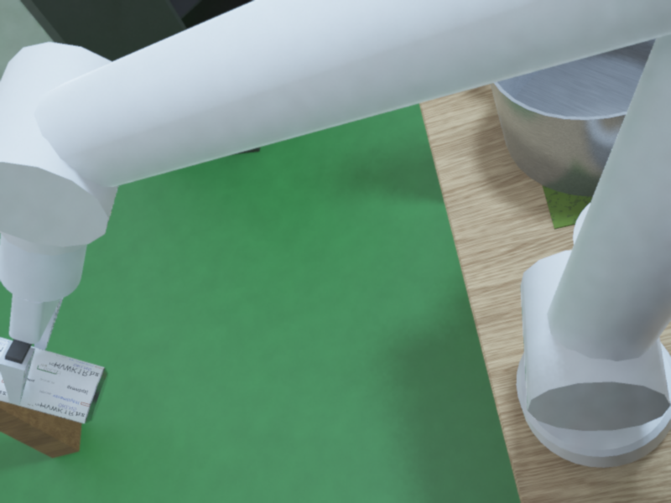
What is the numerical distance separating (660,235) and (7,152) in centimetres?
36.6

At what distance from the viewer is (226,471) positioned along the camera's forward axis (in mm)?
1615

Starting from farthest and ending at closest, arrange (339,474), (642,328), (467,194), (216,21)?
(339,474) > (467,194) > (642,328) > (216,21)

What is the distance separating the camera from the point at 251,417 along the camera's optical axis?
1665 millimetres

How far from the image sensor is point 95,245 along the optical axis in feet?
6.914

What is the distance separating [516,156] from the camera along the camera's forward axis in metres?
0.760

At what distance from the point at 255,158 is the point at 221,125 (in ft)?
5.637

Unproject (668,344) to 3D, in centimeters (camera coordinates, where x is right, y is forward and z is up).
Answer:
(27.7, 63.5, -7.7)

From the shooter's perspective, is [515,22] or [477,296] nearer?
[515,22]

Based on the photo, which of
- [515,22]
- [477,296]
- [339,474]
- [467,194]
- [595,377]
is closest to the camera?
[515,22]

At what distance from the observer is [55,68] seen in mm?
491

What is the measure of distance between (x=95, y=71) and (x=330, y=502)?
1.224 metres

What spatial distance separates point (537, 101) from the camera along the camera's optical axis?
0.809 m

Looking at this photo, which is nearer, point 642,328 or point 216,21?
point 216,21

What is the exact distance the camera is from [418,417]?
5.065ft

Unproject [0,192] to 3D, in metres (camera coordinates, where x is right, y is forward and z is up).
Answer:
(-0.209, 0.477, 0.037)

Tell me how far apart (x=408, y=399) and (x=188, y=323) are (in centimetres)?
59.9

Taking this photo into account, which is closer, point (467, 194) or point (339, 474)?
point (467, 194)

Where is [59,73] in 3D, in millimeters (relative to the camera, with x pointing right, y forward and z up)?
(-177, 490, 114)

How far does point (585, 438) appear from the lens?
0.581m

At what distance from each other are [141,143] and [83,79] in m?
0.065

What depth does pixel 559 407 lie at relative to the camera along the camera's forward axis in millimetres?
526

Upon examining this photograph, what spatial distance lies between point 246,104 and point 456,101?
1.714 ft
